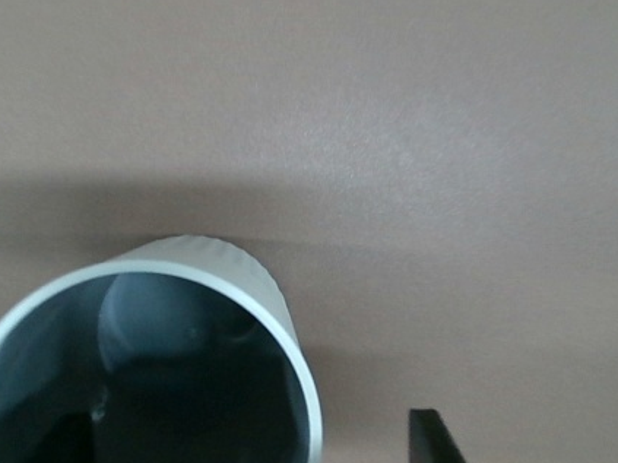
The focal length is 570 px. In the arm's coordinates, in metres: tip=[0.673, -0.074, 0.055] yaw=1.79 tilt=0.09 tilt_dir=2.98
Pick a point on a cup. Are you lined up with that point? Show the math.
Cup: pixel (139, 414)
Spot straight below the gripper: (254, 377)
Offset right in the image ≈ -0.041 m
Offset up in the image ≈ -0.011 m
Image right, in the arm's axes = (cos(yaw), sin(yaw)) = (cos(1.79), sin(1.79)) = (-0.217, 0.976)
Image up, in the arm's axes = (-sin(yaw), cos(yaw)) = (-0.976, -0.217)
Move = offset right · image right + offset up · image up = -0.041 · (-0.217, 0.976) + (-0.011) · (-0.976, -0.217) = (0.020, -0.038) m
Target = tip + move = (0.673, -0.074) + (0.020, -0.038) = (0.693, -0.112) m
Distance to move = √(0.020² + (-0.038)²) = 0.043 m
Lined up (within 0.02 m)? 0.043 ≥ 0.02, so no
